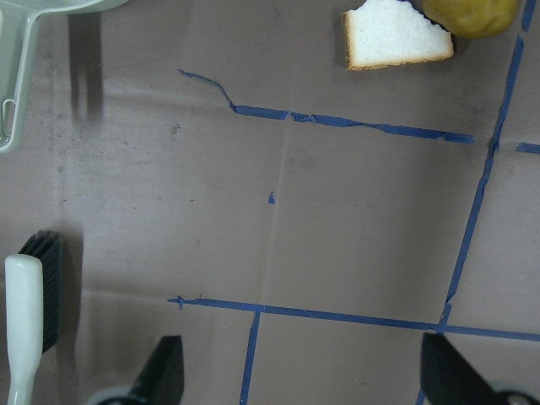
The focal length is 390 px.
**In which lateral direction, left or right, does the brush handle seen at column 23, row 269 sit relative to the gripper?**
left

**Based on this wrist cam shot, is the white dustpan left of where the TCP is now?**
yes

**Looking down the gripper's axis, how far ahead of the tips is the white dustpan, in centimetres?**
21

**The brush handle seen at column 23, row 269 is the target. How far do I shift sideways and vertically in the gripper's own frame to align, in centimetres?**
left by 27, down by 4

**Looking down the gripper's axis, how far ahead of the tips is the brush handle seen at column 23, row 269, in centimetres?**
25

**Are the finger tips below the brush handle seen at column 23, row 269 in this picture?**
yes

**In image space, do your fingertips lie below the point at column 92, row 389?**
no

